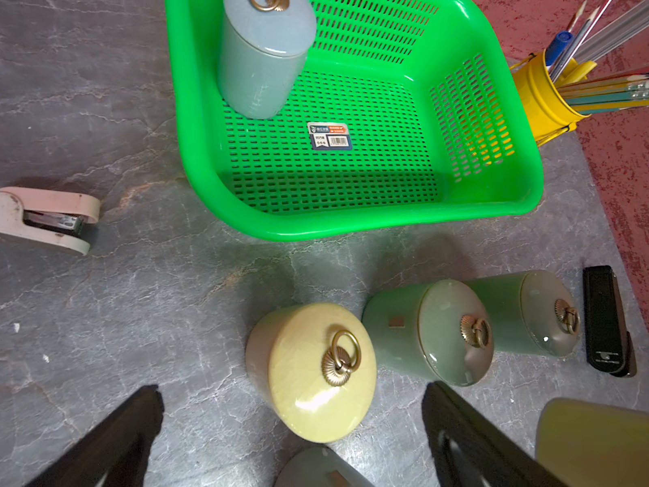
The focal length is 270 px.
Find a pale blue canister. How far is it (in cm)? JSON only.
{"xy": [269, 29], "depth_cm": 21.7}
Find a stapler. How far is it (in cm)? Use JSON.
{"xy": [42, 217], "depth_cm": 19.8}
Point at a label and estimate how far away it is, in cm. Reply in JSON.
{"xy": [329, 134], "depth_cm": 32.9}
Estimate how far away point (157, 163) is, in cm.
25.6
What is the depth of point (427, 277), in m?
0.339
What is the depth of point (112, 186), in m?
0.238
